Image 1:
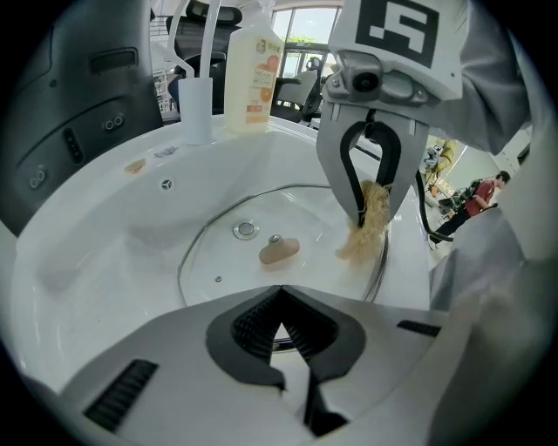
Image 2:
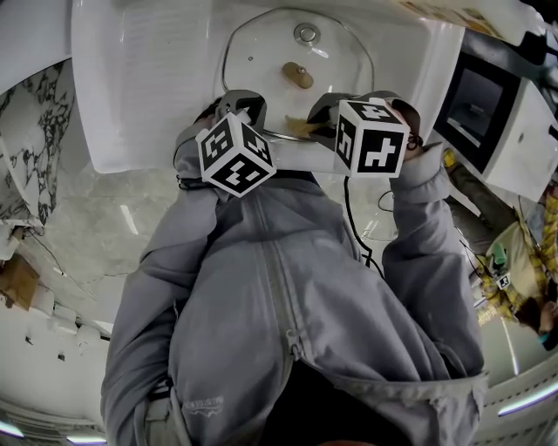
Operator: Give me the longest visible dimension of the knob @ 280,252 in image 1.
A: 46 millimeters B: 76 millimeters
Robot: B
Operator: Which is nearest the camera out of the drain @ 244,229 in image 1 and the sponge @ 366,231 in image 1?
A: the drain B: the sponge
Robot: B
